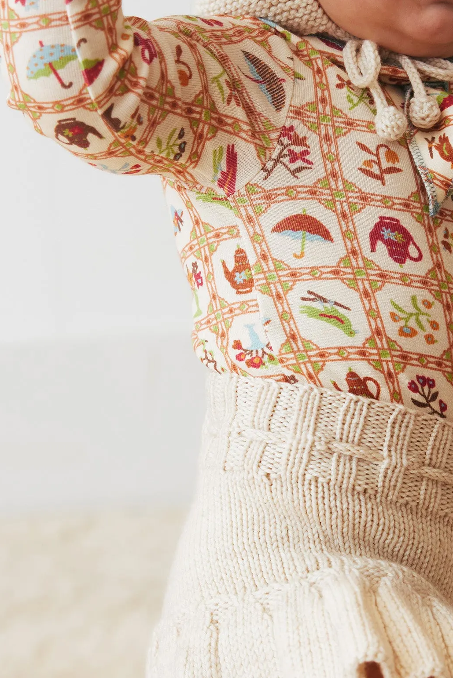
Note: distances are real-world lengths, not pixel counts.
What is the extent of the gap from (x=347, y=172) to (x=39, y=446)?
1398 mm

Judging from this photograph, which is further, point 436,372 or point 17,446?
point 17,446

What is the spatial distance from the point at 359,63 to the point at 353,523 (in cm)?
22

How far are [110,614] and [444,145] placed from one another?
3.20 feet

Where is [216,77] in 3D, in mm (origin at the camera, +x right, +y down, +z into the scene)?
(-4, -117, 603)

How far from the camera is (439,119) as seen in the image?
2.06 ft

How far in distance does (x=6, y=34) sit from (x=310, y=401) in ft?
0.67

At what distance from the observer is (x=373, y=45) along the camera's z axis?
63cm

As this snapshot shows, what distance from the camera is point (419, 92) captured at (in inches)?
24.6

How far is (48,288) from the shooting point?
190cm

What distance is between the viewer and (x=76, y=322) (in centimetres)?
191

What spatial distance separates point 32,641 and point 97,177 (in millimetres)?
721

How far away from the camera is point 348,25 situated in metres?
0.64

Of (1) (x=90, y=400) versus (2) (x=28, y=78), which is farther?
(1) (x=90, y=400)

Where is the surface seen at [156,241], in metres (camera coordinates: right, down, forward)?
(-0.10, -0.14, 1.86)

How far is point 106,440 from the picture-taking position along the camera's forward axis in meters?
1.96

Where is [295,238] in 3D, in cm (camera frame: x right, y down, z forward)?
(3, -5, 61)

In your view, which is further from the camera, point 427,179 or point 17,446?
point 17,446

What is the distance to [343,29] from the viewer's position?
0.64 metres

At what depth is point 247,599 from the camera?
56cm

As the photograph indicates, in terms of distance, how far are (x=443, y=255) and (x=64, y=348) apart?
1.34 meters
